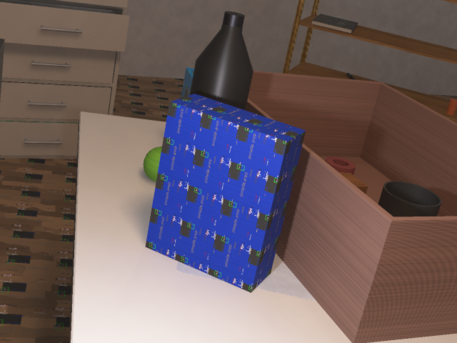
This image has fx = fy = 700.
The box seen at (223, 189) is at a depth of 0.89 metres.
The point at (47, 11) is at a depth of 2.44 metres.
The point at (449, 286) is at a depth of 0.87 metres.
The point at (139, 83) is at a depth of 4.03 metres.
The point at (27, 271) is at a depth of 2.02 metres.
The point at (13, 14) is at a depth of 2.40 metres.
